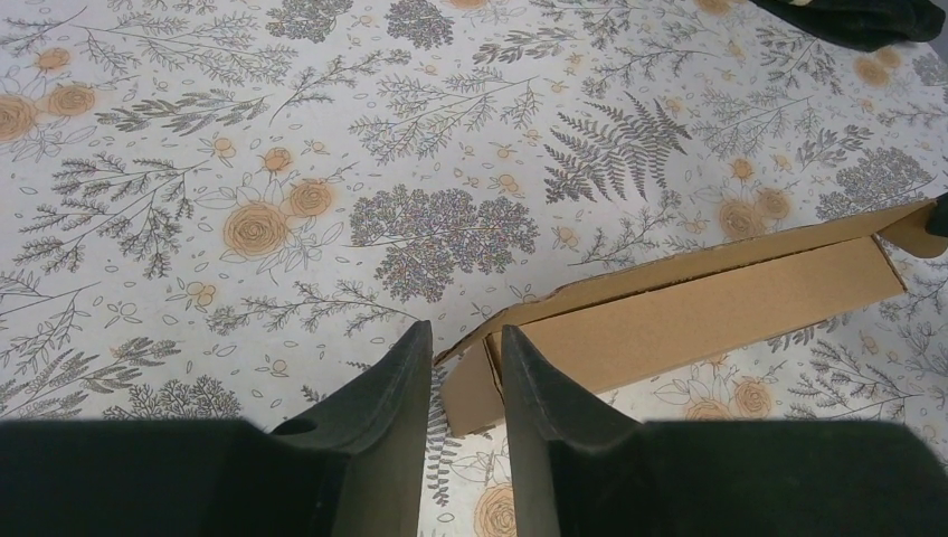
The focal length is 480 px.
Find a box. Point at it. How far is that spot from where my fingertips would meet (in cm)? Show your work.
Where the fingertips would meet: at (469, 334), depth ≈ 14.9 cm
Box: at (626, 324), depth ≈ 18.4 cm
Forward = object depth - fingertip depth = 18.4 - 14.9 = 3.5 cm
Right of the fingertips ≈ 6.0 cm
Down from the fingertips ≈ 0.1 cm
Straight-line distance = sqrt(forward^2 + right^2 + down^2) = sqrt(3.5^2 + 6.0^2 + 0.1^2) = 6.9 cm
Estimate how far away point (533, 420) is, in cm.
7.9
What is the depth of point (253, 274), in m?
0.301
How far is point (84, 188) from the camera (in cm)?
30.4
